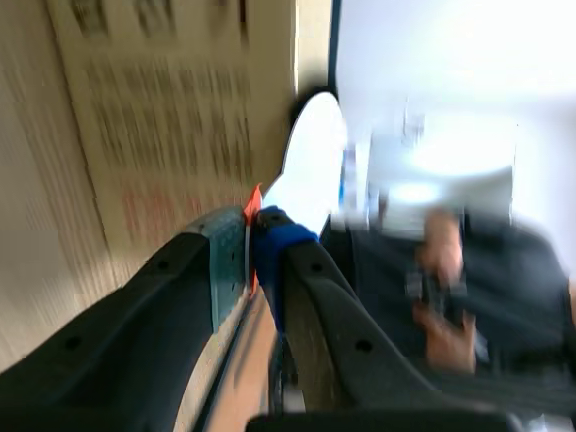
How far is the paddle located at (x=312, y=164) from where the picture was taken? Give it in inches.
Approx. 7 in

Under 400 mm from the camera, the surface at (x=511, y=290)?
No

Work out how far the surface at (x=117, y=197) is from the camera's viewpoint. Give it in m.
Approx. 0.19 m

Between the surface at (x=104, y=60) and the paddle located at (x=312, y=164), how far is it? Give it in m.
Approx. 0.09 m

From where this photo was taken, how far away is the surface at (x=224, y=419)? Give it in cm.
Approx. 48 cm

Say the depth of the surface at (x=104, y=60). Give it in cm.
Approx. 15 cm

